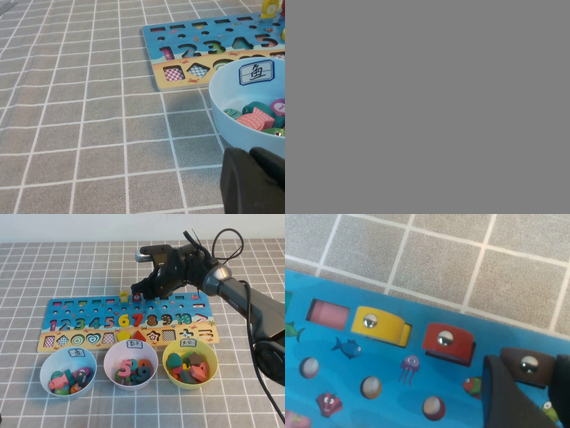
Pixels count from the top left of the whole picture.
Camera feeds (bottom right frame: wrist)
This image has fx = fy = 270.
spatial distance the spot at x=366, y=268 to the red peg at x=447, y=341: 8.0 cm
range to the red peg at x=447, y=341: 11.9 cm
closer to viewer the spot at x=315, y=401 vs the spot at x=524, y=403: The spot at x=524, y=403
depth reading for the spot at x=361, y=287: 16.7 cm
depth of the spot at x=345, y=350: 15.4 cm
